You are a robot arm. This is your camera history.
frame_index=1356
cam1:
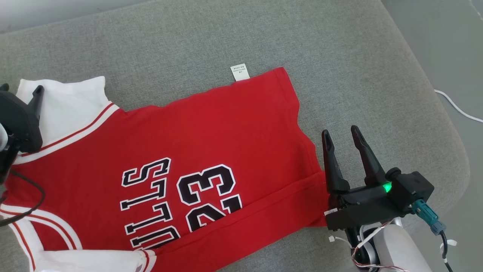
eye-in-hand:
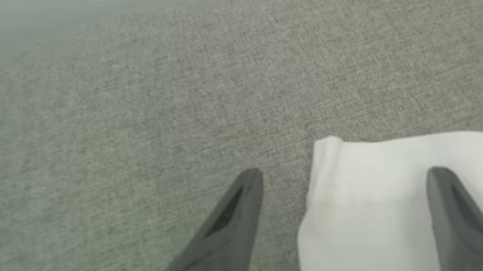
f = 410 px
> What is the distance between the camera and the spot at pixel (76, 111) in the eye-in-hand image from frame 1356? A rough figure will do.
142 mm
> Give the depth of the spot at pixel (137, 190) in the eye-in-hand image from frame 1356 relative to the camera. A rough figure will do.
120 mm
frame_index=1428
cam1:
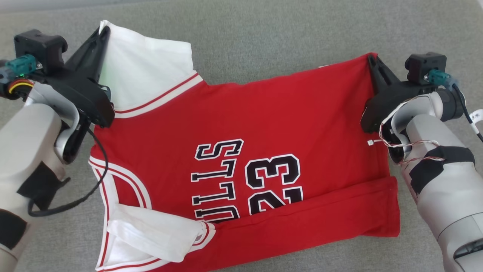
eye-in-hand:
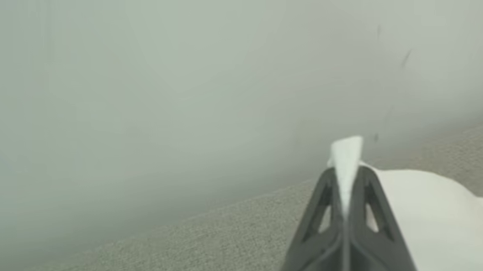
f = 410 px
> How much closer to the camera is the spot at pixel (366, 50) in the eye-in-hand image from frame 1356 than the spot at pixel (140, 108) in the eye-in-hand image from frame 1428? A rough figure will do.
227 mm
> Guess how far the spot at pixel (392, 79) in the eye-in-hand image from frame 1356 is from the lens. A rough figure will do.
122 mm
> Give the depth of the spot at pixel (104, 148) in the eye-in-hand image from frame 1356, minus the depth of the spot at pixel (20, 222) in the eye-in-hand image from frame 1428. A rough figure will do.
-255 mm
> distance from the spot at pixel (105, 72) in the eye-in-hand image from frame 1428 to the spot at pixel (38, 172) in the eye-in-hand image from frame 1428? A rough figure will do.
103 mm
